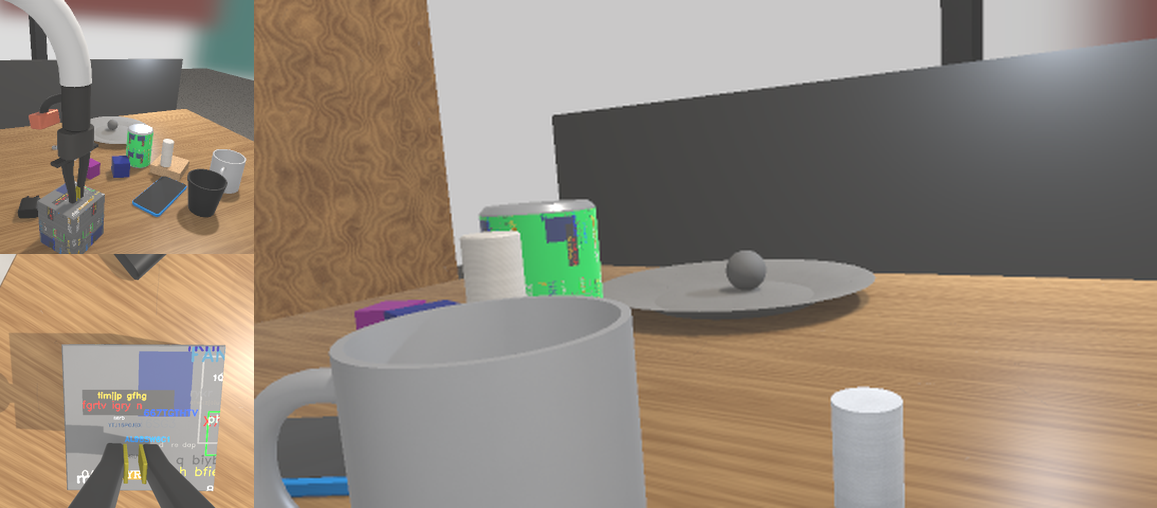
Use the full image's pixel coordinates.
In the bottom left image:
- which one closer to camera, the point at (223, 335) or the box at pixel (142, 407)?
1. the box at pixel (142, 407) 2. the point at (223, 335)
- 1.
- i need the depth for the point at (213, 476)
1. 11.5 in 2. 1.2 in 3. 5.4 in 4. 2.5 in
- 3.
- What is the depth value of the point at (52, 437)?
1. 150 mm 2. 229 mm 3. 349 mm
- 2.
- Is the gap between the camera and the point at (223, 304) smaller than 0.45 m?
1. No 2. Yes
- 2.
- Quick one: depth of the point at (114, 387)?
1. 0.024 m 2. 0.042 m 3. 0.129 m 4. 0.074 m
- 3.
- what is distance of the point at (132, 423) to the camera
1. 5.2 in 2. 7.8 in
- 1.
